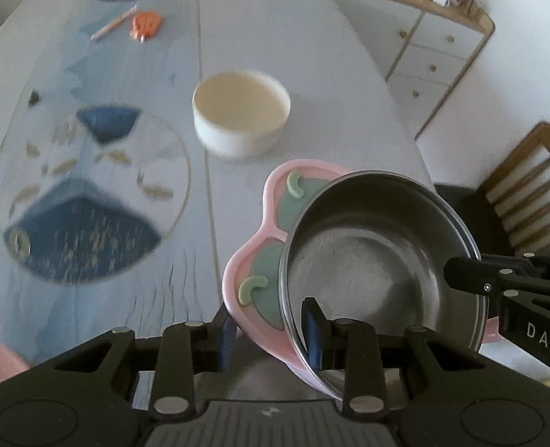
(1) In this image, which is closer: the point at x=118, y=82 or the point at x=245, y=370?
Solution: the point at x=245, y=370
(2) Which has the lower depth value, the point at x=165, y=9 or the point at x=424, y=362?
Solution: the point at x=424, y=362
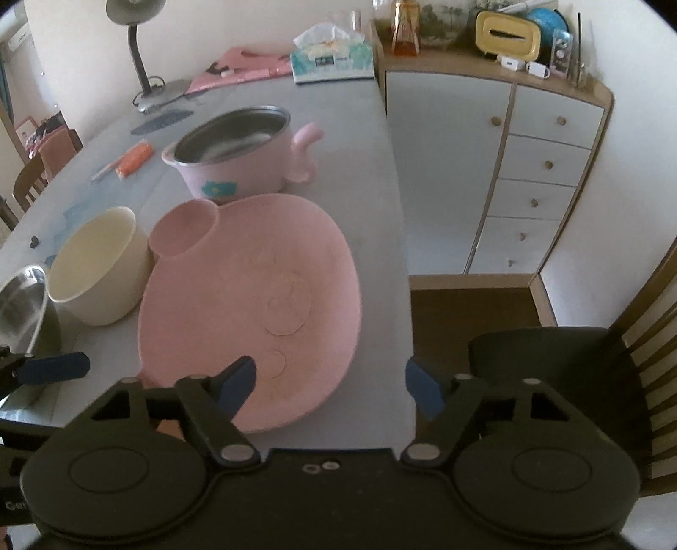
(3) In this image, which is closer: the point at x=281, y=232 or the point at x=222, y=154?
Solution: the point at x=281, y=232
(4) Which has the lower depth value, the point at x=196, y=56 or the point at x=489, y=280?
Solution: the point at x=196, y=56
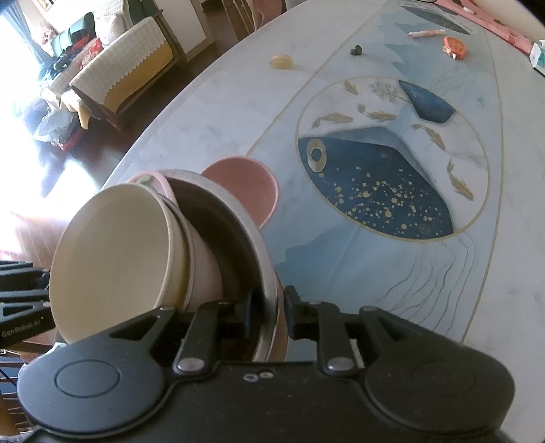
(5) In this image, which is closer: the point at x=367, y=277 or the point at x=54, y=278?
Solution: the point at x=54, y=278
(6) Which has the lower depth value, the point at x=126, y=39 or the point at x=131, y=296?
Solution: the point at x=131, y=296
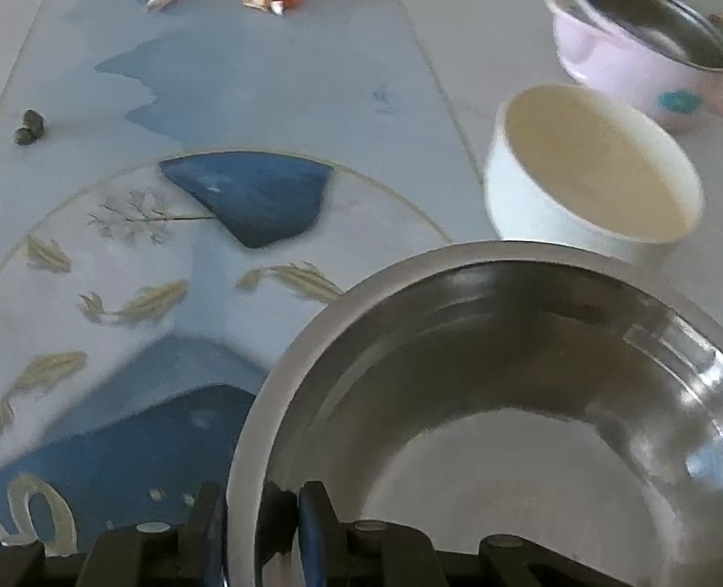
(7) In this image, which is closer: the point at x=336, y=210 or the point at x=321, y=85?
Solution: the point at x=336, y=210
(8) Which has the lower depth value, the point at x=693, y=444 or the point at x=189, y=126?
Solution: the point at x=693, y=444
